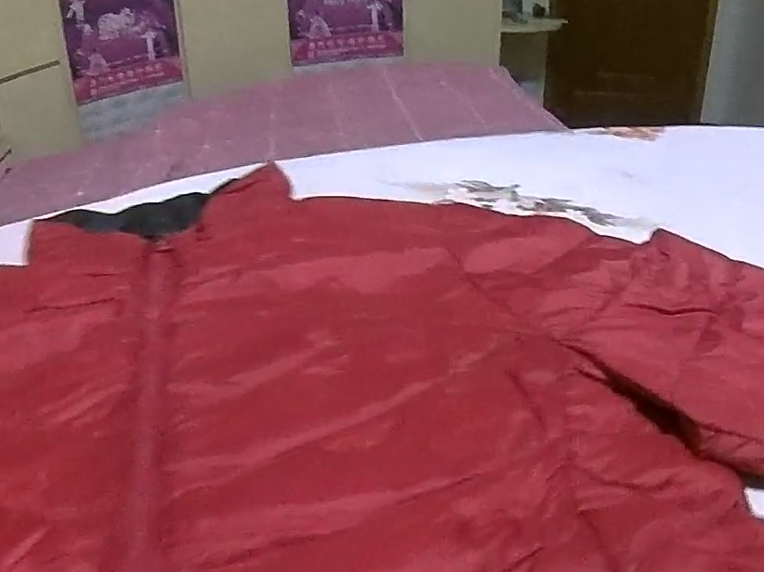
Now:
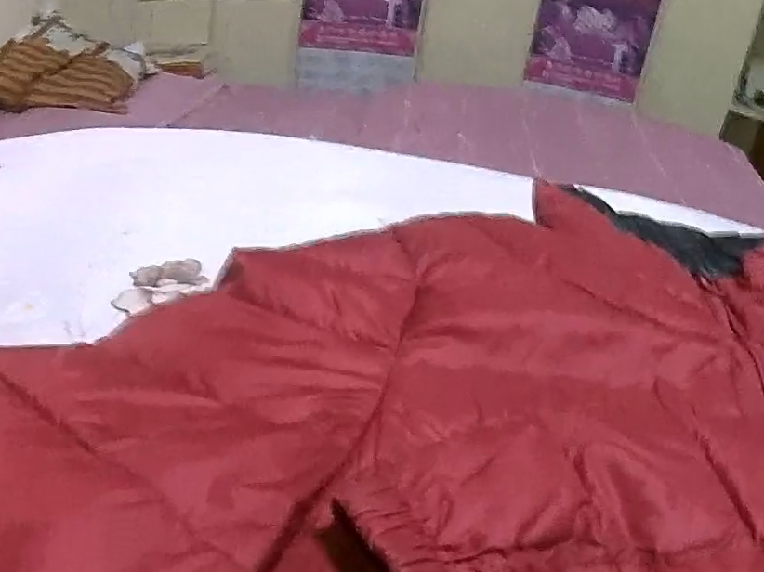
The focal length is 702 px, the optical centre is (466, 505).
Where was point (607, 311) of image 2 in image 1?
[19, 317]
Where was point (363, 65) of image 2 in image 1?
[139, 103]
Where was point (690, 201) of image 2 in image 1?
[429, 133]
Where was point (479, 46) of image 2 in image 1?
[240, 50]
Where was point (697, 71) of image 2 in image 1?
[457, 5]
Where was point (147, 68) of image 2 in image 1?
out of view
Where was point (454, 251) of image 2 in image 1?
out of view
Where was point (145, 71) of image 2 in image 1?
out of view
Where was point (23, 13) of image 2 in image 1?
out of view
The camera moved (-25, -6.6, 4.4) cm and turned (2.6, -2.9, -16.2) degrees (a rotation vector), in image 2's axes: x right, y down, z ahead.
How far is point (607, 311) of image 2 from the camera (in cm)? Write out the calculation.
In image 1: (19, 317)
Lens distortion: too large to triangulate
Depth by eye ≈ 28.7 cm
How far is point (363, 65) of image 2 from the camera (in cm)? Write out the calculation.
In image 1: (139, 103)
Lens distortion: too large to triangulate
Depth by eye ≈ 190.2 cm
